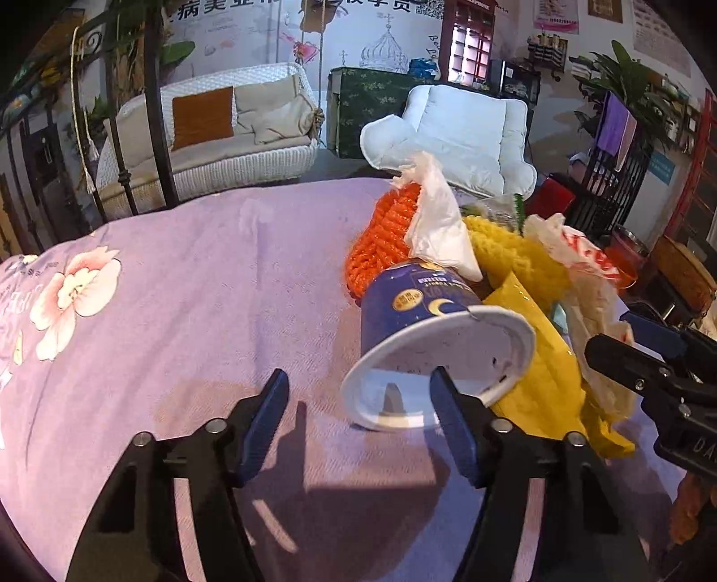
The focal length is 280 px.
the spot at pixel [213, 438] vs the spot at pixel [395, 220] closest	spot at pixel [213, 438]
the spot at pixel [239, 335] to the spot at pixel [143, 370] dist (inches)	3.0
the spot at pixel [364, 386] depth (inches)	4.4
depth order the spot at pixel [535, 298] vs the spot at pixel [239, 335] - farther	spot at pixel [239, 335]
the spot at pixel [143, 370] camera range (inches)	5.5
